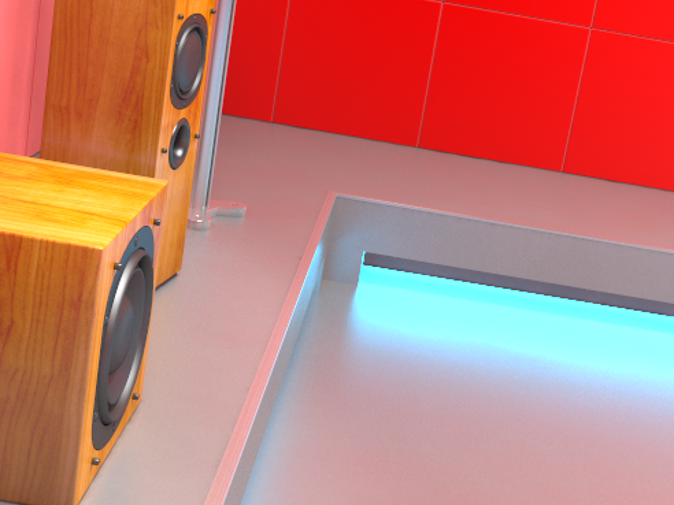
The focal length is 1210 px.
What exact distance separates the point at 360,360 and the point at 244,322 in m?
0.62

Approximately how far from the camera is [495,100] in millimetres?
4038

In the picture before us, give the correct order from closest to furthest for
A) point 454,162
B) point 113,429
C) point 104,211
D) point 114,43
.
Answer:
point 104,211
point 113,429
point 114,43
point 454,162

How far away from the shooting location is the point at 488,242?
336cm

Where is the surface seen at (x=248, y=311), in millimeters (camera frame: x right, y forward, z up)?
(-170, 2393, -114)

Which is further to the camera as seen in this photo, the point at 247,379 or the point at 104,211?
the point at 247,379

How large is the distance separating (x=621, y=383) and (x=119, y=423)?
157 cm

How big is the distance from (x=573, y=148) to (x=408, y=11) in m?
0.72

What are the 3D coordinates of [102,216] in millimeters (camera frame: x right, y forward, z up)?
(-306, 1624, 48)

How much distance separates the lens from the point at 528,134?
406 cm

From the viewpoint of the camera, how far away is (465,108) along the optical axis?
4.05 m

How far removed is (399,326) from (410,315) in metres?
0.10

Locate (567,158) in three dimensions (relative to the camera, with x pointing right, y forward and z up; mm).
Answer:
(784, 4073, 321)

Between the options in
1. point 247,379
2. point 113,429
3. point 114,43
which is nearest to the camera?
point 113,429

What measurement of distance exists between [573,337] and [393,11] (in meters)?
1.33

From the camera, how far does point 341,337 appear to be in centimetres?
303

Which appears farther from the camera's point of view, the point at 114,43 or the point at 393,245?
the point at 393,245

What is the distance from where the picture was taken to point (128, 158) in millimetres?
2275

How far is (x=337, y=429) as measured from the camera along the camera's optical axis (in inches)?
99.6

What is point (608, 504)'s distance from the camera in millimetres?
2375

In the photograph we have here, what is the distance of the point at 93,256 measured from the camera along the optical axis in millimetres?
1509

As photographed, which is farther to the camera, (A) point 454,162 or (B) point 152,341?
(A) point 454,162

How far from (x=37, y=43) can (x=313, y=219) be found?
2.70 ft
